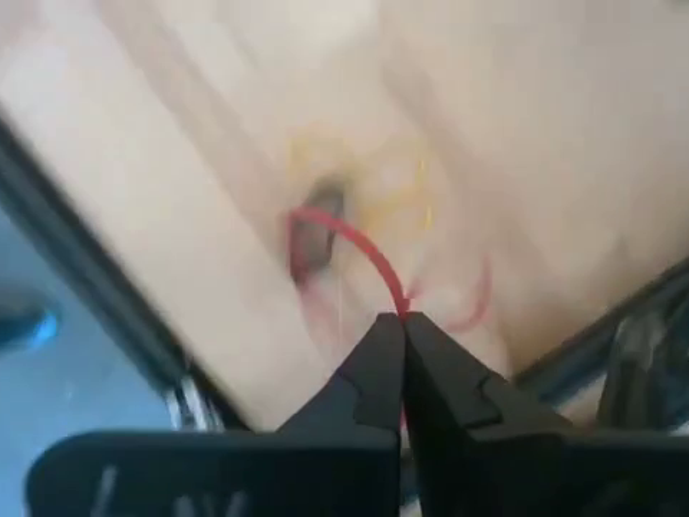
farther target (the point at 513,98, the point at 66,382): The point at 66,382.
estimated depth of the point at 333,211: 25 cm.
closest between the point at 435,214 and the point at 470,415: The point at 470,415.
the point at 43,219 depth from viewpoint: 24 cm.
the point at 137,220 distance from lens: 25 cm.
distance from the point at 43,219 to the point at 513,98: 25 cm.
